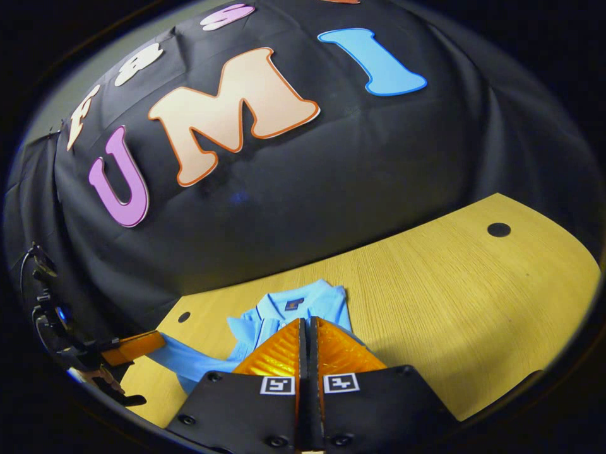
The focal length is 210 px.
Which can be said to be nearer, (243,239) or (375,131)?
(375,131)

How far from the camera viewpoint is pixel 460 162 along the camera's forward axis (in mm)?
369

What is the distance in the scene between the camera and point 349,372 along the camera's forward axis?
6.9 cm

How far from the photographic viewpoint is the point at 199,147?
0.366 m

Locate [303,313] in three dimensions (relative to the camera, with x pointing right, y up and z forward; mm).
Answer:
(0, -177, 333)

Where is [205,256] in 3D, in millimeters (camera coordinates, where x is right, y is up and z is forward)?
(-261, -87, 490)

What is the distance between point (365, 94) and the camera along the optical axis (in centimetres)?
32.0

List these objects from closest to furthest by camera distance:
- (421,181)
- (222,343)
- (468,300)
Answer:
(468,300), (222,343), (421,181)

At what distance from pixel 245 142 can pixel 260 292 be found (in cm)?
39.3

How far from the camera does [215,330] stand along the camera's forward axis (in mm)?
379

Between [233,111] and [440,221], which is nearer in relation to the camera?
[233,111]

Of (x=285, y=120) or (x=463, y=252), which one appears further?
(x=285, y=120)

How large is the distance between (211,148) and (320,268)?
39.3 centimetres

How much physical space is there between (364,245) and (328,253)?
0.296 feet

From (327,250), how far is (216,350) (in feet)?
1.199

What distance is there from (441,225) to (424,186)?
0.112 metres

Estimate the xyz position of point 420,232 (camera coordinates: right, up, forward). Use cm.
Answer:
(27.3, -1.4, 41.5)

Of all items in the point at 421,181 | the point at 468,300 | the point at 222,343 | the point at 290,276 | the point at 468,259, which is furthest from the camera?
the point at 290,276

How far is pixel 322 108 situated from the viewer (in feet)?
1.106

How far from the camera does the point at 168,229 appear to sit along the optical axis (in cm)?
44.7

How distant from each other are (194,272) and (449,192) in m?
0.734

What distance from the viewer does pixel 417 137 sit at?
13.68 inches

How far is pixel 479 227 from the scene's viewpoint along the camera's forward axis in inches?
12.46
